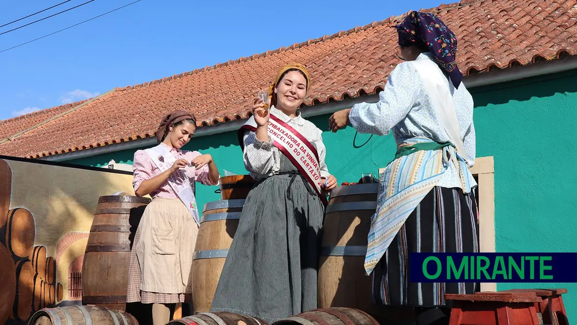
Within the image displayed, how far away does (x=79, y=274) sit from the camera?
6.31 m

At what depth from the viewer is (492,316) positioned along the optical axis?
7.80 ft

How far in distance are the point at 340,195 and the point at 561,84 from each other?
3.84 m

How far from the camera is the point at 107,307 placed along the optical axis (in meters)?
4.94

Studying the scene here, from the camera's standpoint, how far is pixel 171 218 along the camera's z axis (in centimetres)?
438

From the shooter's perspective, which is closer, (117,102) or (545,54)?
(545,54)

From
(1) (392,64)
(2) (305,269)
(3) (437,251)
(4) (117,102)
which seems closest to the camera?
(3) (437,251)

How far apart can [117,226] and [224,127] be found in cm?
450

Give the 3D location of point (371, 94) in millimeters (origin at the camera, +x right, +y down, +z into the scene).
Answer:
(1013, -830, 7535)

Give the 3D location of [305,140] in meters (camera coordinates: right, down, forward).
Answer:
(0.10, -0.13, 3.73)

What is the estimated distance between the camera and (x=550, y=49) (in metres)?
6.26

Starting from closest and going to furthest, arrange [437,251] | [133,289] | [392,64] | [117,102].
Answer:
[437,251]
[133,289]
[392,64]
[117,102]

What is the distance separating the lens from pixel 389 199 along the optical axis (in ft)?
9.36

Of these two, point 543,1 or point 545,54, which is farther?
point 543,1

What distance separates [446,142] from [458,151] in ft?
0.30

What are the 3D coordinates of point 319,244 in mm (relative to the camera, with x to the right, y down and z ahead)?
(181, 481, 3600)

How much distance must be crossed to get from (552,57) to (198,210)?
18.6 ft

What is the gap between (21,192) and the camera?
574 cm

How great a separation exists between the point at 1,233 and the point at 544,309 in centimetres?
460

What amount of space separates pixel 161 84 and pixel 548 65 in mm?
11535

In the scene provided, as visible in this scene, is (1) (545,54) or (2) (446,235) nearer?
(2) (446,235)

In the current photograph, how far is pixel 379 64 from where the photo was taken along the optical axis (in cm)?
866

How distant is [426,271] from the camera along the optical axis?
2689 mm
